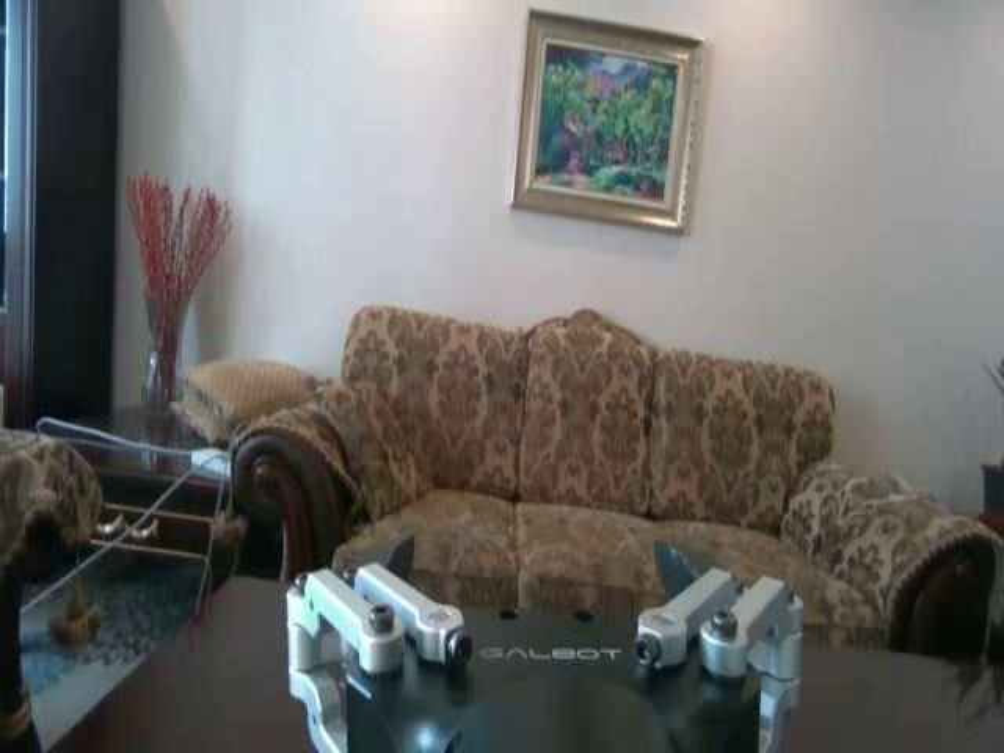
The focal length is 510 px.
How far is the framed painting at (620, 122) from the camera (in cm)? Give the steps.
Physical size ≈ 77.7 cm
Opposite edges: (521, 112), (697, 131)
Size in the image = sqrt((697 - 521)^2 + (131 - 112)^2) = 177 px
Depth = focal length * physical size / size in the image = 510 * 77.7 / 177 = 223.9 cm
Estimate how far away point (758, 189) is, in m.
2.269
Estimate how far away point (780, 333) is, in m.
2.296
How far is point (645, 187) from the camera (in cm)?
226.8
